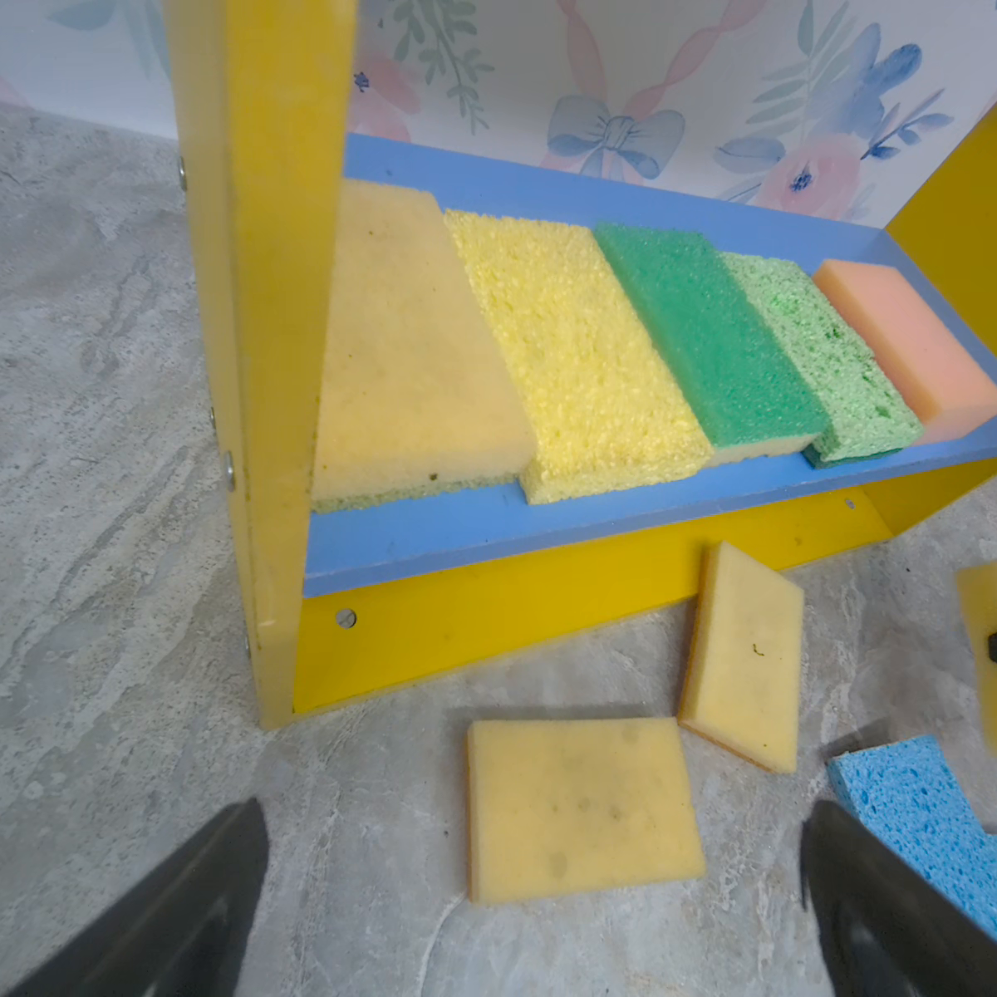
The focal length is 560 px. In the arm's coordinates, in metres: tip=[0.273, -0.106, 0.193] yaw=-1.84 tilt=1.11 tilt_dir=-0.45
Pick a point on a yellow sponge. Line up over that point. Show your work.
Yellow sponge: pixel (620, 434)
Where the gripper would land: (376, 899)
Gap right in the picture ≈ 0.043 m
Gap up in the picture ≈ 0.120 m
Picture right, in the arm's axes = (cos(yaw), sin(yaw)) = (cos(-1.84), sin(-1.84)) = (-0.266, -0.964)
Picture up, in the arm's axes = (-sin(yaw), cos(yaw)) = (0.964, -0.266)
Move = gap right × picture right + gap up × picture up = 0.043 × (-0.266, -0.964) + 0.120 × (0.964, -0.266) = (0.104, -0.073) m
New position = tip + move = (0.273, -0.106) + (0.104, -0.073) = (0.377, -0.179) m
Length of the move = √(0.104² + (-0.073)²) = 0.127 m
Lined up already (within 0.02 m)? 0.127 ≥ 0.02, so no
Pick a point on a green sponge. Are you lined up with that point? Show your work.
Green sponge: pixel (747, 392)
Where the gripper would land: (376, 899)
Gap right in the picture ≈ 0.102 m
Gap up in the picture ≈ 0.156 m
Picture right, in the arm's axes = (cos(yaw), sin(yaw)) = (cos(-1.84), sin(-1.84)) = (-0.266, -0.964)
Picture up, in the arm's axes = (-sin(yaw), cos(yaw)) = (0.964, -0.266)
Move = gap right × picture right + gap up × picture up = 0.102 × (-0.266, -0.964) + 0.156 × (0.964, -0.266) = (0.123, -0.140) m
New position = tip + move = (0.273, -0.106) + (0.123, -0.140) = (0.396, -0.246) m
Length of the move = √(0.123² + (-0.140)²) = 0.186 m
Lined up (within 0.02 m)? 0.186 ≥ 0.02, so no
